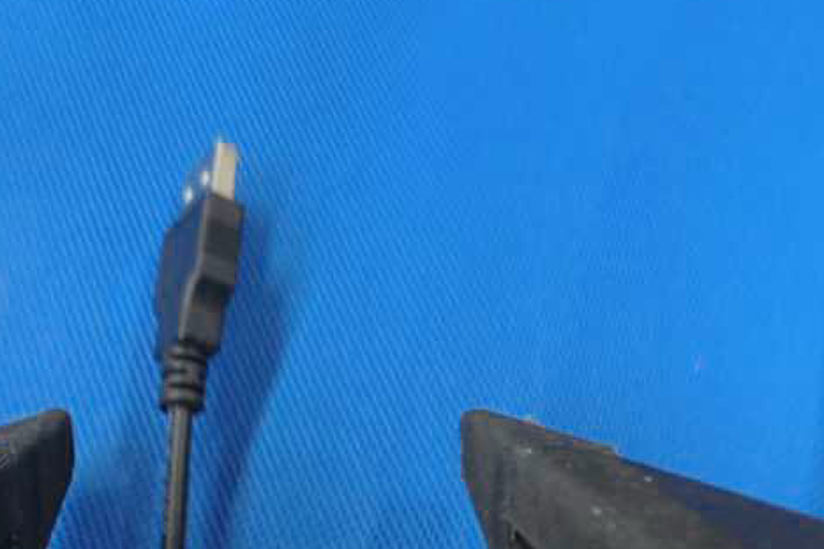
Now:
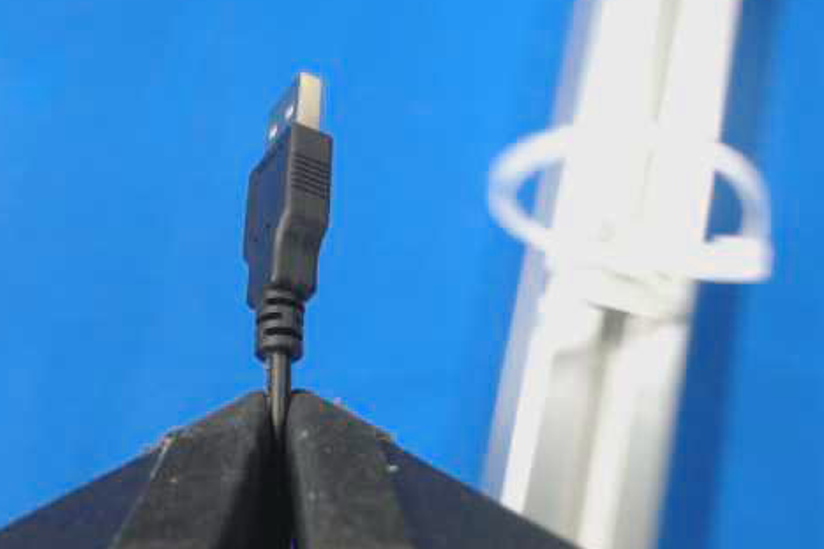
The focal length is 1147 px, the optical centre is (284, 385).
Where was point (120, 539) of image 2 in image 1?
on the gripper
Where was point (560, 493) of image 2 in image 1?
out of view
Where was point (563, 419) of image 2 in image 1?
out of view
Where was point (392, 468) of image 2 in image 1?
on the gripper
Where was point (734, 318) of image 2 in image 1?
out of view
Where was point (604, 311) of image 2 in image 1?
out of view
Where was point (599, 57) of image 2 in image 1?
out of view
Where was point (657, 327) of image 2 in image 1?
out of view
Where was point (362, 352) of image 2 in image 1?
out of view
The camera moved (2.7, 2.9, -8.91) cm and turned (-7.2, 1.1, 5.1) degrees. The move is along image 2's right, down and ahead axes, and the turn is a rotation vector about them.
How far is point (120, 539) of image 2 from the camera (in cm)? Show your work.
Match in image 1: it moves with the camera, so can't triangulate
Estimated depth ≈ 10.0 cm
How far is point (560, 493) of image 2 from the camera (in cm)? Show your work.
Match in image 1: out of view, so can't triangulate
Estimated depth ≈ 23.0 cm
